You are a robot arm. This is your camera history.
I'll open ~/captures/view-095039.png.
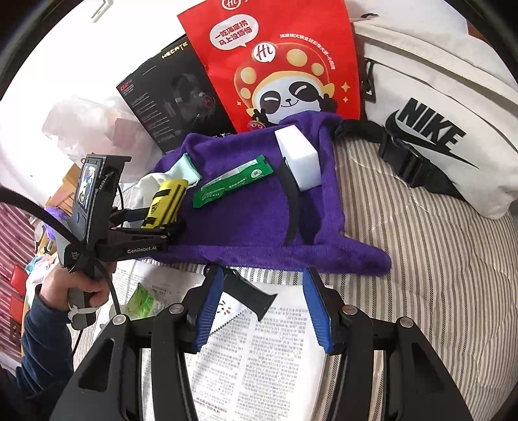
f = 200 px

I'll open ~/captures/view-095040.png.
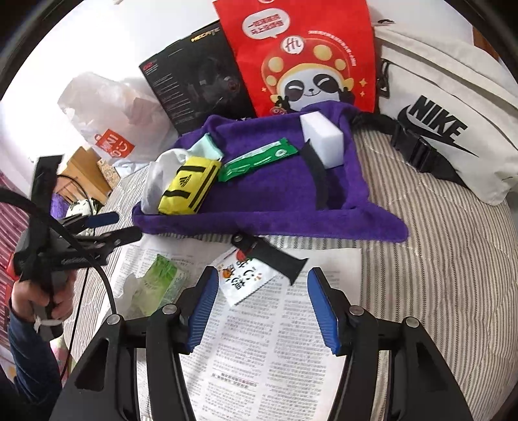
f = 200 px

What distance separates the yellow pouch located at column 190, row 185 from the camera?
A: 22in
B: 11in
B
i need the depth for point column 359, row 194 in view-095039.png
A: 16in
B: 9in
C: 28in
B
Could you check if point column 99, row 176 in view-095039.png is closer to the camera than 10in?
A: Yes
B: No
A
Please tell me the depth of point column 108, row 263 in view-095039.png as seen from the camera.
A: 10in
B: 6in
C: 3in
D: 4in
B
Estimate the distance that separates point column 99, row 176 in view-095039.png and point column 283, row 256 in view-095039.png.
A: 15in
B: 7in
B
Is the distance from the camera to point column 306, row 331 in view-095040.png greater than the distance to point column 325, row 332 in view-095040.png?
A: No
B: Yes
B
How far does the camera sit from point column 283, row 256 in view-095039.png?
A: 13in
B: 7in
B
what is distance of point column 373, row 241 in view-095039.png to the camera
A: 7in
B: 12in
A
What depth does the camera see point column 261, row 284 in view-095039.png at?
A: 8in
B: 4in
A
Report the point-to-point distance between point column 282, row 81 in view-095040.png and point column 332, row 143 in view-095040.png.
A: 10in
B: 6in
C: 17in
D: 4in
B
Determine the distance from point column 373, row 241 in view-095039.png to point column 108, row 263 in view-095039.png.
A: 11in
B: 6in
A
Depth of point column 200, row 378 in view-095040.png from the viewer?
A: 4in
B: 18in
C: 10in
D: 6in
D
